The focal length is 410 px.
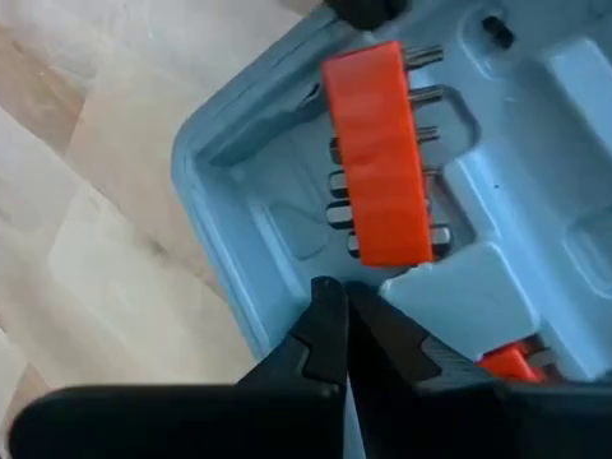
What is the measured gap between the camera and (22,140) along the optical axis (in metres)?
0.178

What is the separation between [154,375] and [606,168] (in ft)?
0.499

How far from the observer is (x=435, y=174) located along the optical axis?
0.097m

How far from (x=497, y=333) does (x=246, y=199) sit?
77mm

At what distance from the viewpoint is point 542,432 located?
0.113 ft

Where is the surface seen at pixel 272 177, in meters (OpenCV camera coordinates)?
(-0.010, -0.015, 0.123)

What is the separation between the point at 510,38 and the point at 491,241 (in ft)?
0.158

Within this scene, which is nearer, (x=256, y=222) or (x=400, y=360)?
(x=400, y=360)

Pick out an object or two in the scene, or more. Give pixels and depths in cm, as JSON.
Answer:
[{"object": "grey moulding", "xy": [444, 287], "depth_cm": 9.0}]

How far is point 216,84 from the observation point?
0.444ft

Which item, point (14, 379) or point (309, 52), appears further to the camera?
point (14, 379)

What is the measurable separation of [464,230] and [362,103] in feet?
0.123

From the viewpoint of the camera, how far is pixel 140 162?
0.494 ft

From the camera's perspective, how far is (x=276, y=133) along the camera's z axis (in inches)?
4.64

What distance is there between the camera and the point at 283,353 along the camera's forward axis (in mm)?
67

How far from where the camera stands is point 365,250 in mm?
96

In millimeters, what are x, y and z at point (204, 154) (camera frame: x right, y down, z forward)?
(-28, -21, 115)

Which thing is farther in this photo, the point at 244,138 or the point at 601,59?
the point at 244,138
